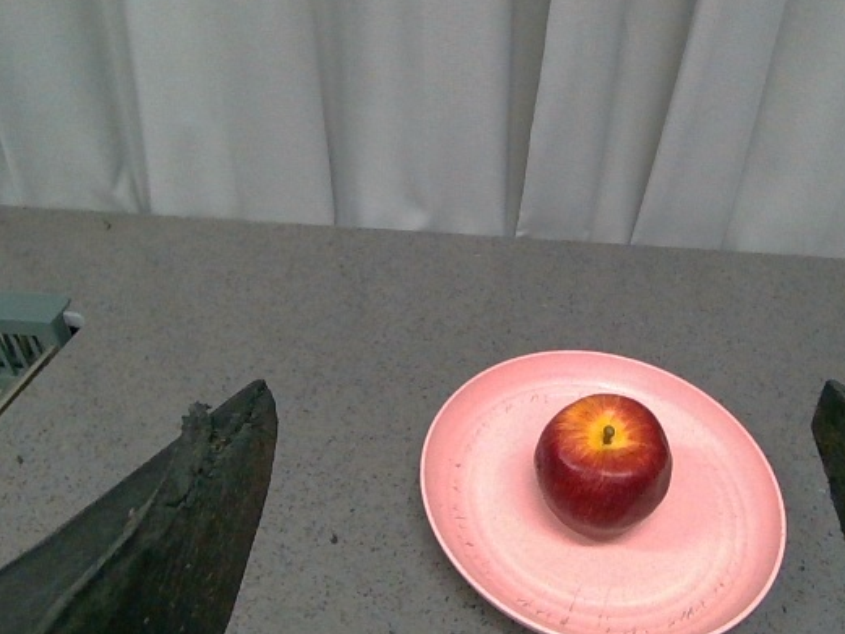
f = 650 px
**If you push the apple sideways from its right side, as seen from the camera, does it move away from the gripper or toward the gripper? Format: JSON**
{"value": "toward the gripper"}

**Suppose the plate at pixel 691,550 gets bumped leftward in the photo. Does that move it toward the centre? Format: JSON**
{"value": "yes"}

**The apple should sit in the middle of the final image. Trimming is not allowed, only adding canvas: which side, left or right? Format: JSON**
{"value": "right"}

